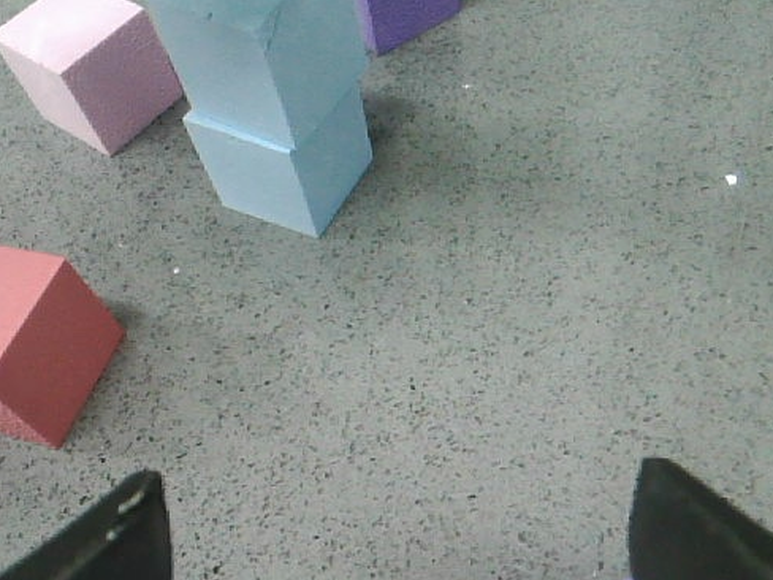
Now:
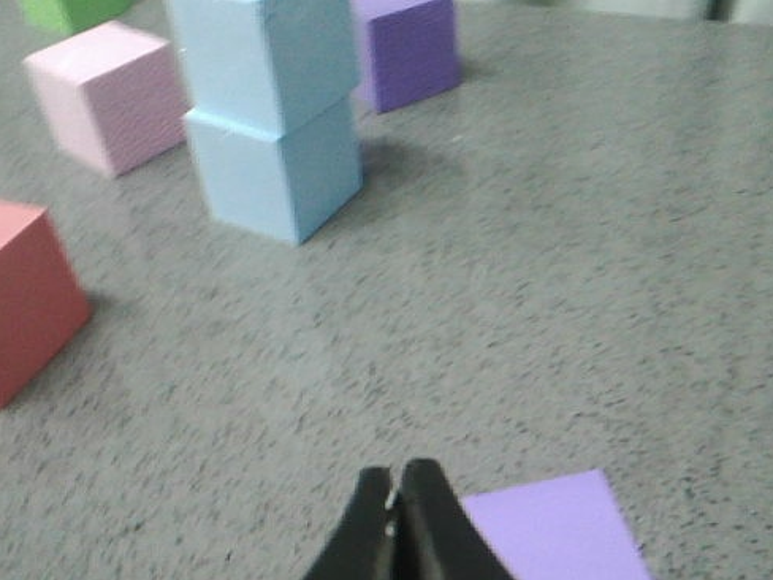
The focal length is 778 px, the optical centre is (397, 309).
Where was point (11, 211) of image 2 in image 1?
[31, 259]
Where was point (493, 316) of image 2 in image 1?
[526, 318]
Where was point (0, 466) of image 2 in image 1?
[73, 509]
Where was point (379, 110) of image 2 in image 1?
[378, 51]
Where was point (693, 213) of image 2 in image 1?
[720, 178]
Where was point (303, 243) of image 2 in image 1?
[323, 234]
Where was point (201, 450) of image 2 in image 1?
[261, 488]
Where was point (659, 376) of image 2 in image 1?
[693, 383]
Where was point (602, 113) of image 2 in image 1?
[620, 45]
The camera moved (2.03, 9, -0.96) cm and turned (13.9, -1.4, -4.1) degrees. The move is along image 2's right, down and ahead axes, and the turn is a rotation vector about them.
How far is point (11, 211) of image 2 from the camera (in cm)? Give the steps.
Match in image 1: (31, 259)
Lens distortion: small
With the camera's turn undone = (31, 259) rotated by (-13.9, 1.4, 4.1) degrees = (48, 423)
Disparity in y = 423 − 211 = 212 px
Pixels from centre = 423 − 309 = 114 px
Depth = (focal length × move down − pixels from centre × move ahead) ÷ disparity = (778 × 9 − 114 × (-0.96)) ÷ 212 = (7002 − (-109.44)) ÷ 212 = 7111.44 ÷ 212 = 33.5 cm
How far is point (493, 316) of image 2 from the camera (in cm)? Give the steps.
Match in image 1: (526, 318)
Lens distortion: small
With the camera's turn undone = (526, 318) rotated by (-13.9, 1.4, 4.1) degrees = (543, 522)
Disparity in y = 522 − 316 = 206 px
Pixels from centre = 522 − 309 = 213 px
Depth = (focal length × move down − pixels from centre × move ahead) ÷ disparity = (778 × 9 − 213 × (-0.96)) ÷ 206 = (7002 − (-204.48)) ÷ 206 = 7206.48 ÷ 206 = 35.0 cm
